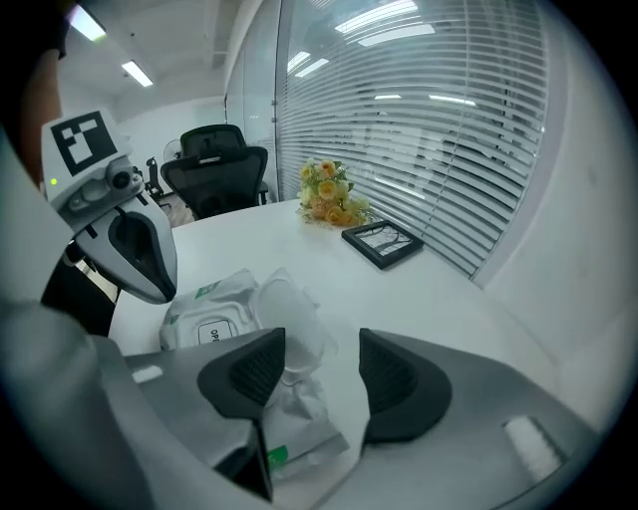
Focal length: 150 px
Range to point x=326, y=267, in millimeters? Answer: That's 253 millimeters.
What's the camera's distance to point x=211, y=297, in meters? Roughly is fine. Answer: Maybe 0.14 meters.
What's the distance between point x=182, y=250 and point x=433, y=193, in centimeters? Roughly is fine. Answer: ~58 centimeters
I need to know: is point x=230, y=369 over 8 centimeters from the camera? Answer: no
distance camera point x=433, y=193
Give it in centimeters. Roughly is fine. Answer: The depth is 30 centimeters.
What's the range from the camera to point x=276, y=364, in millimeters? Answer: It's 83 millimeters away.
